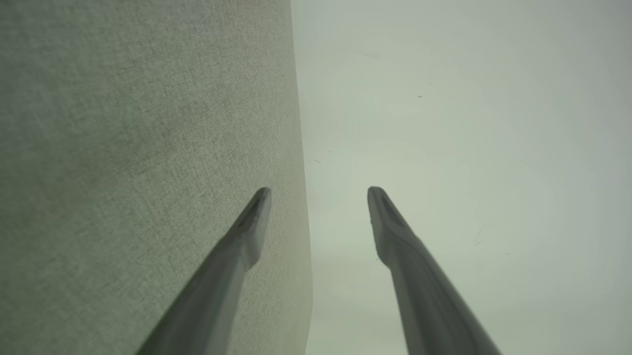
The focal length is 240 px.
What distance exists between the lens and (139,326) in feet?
0.47

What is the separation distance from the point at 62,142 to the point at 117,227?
0.05 m

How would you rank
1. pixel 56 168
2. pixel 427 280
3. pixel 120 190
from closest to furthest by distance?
1. pixel 427 280
2. pixel 56 168
3. pixel 120 190

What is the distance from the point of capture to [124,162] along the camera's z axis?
0.13 metres

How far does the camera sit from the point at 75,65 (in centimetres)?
10.1

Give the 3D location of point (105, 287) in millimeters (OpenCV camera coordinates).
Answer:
(-113, 53, 121)

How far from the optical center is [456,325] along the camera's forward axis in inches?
2.04

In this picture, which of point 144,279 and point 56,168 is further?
point 144,279

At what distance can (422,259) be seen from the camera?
2.67 inches

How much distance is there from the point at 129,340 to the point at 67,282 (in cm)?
5.6

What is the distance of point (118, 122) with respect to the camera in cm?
12.2

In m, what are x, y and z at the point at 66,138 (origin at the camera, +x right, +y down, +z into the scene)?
(-0.113, -0.023, 0.100)

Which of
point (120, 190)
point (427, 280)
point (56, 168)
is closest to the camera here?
point (427, 280)

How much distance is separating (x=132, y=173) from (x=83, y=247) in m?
0.04

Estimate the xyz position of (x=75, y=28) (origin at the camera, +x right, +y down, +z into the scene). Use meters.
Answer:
(-0.109, -0.072, 0.098)

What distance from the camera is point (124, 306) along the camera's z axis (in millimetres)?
131

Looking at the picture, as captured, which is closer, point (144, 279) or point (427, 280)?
point (427, 280)

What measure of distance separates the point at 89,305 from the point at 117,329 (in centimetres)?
2.5

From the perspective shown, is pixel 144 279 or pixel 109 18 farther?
pixel 144 279

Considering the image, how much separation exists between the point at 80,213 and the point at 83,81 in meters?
0.06

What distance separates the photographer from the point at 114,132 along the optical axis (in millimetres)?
121

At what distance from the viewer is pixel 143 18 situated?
127 mm

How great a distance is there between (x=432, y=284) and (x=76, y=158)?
0.15 m
